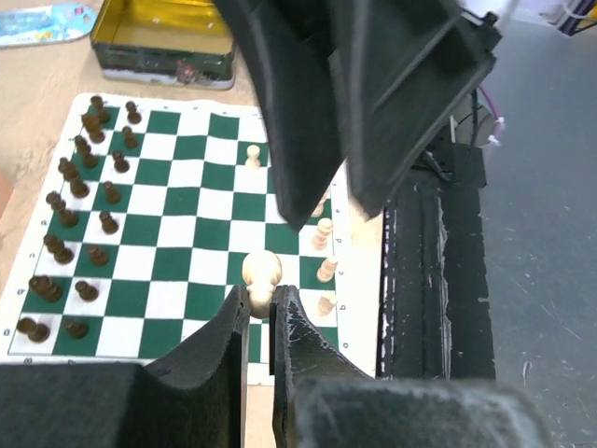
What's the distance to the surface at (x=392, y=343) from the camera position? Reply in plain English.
It's about 39.0 cm away.
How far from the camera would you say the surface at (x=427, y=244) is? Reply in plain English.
The depth is 44.6 cm.
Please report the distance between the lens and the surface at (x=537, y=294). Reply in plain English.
43.0 cm or so.
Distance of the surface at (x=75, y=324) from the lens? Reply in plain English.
33.9 cm.
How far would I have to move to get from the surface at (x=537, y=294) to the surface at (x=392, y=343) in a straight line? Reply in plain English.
Approximately 17.4 cm.
